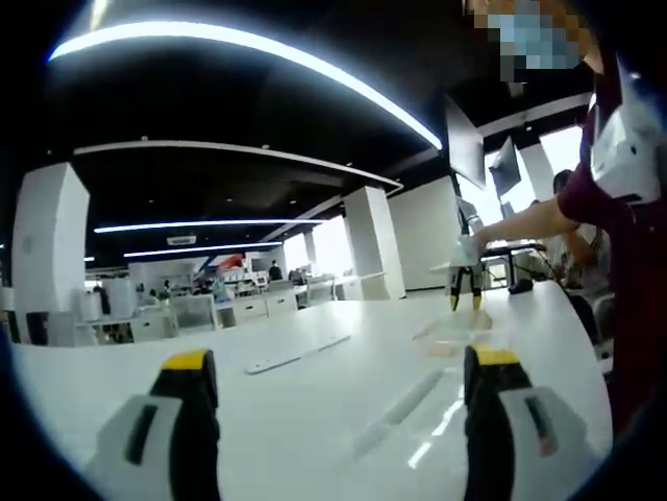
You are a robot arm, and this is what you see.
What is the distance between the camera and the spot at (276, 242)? 660.2cm
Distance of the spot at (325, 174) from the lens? 443.2cm
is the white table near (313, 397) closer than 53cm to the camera yep
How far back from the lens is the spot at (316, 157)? 386.2cm
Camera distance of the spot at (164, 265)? 521.3cm
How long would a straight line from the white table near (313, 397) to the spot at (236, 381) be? 18.5cm
